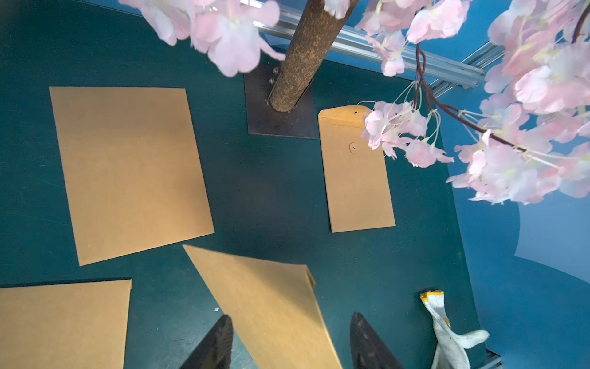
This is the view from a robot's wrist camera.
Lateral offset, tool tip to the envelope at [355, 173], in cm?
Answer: Just about 14.2 centimeters right.
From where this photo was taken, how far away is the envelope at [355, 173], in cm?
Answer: Its depth is about 45.3 centimeters.
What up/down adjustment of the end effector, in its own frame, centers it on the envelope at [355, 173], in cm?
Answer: It's 6.8 centimeters down in the gripper's frame.
